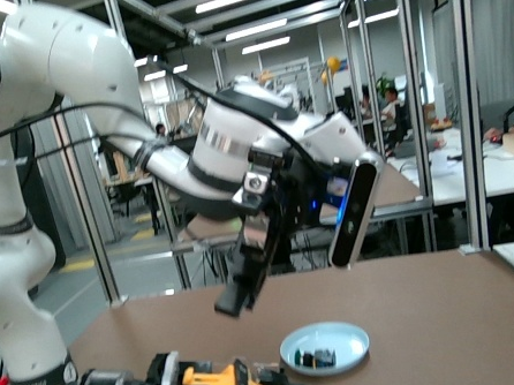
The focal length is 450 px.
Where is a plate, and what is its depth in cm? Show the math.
Position in the image: (344, 338)
Opposite edges: (280, 348), (368, 348)
Size in the image = 368 − 280 = 88 px
Real size ≈ 18.0 cm
Distance = focal length × real size ÷ size in the image = 450 × 18.0 ÷ 88 = 92.0 cm
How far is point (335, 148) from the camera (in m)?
0.394
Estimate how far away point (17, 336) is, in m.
0.768
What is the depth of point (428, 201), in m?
1.912
